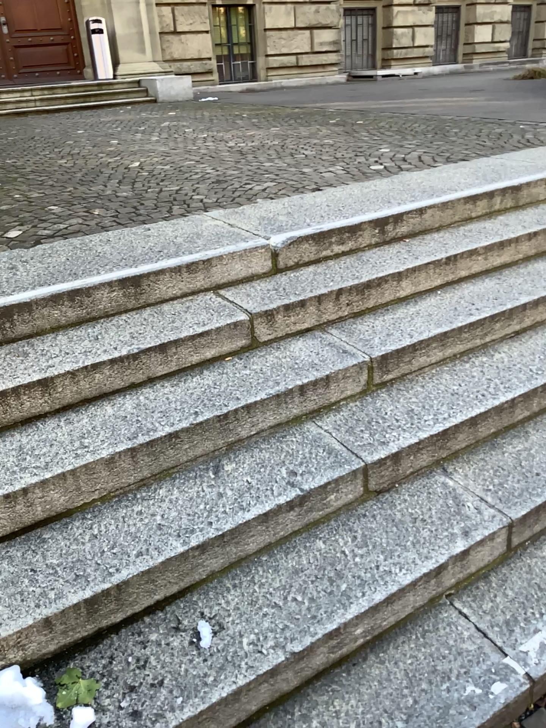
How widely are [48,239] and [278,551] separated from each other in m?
1.91

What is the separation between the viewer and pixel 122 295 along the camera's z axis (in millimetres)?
2328

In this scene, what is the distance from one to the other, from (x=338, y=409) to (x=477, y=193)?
179 centimetres

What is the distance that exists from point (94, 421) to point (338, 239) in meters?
1.48

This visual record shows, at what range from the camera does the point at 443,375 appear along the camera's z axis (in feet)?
7.82

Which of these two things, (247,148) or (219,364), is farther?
(247,148)

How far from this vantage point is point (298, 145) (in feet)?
16.2

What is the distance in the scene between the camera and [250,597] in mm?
1641

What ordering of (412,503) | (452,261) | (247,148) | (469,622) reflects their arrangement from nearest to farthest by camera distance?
(469,622) < (412,503) < (452,261) < (247,148)

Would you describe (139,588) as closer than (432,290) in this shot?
Yes

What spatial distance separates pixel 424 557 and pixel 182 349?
108cm

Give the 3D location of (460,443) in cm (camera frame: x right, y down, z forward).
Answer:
(68, 32, 216)

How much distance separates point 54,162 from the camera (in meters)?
4.79

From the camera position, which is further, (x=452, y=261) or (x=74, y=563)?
(x=452, y=261)

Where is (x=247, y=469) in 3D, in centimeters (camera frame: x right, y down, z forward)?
(-8, 36, 192)

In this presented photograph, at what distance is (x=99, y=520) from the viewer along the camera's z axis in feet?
5.70

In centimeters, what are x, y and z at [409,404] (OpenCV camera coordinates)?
(51, 18, 221)

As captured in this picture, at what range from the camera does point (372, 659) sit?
1.61 metres

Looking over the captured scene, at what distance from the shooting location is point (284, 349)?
2316 millimetres

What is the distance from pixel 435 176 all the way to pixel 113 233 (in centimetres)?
194

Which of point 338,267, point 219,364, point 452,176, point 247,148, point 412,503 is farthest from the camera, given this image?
point 247,148

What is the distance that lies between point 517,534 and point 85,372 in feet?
4.98

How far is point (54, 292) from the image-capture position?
87.0 inches
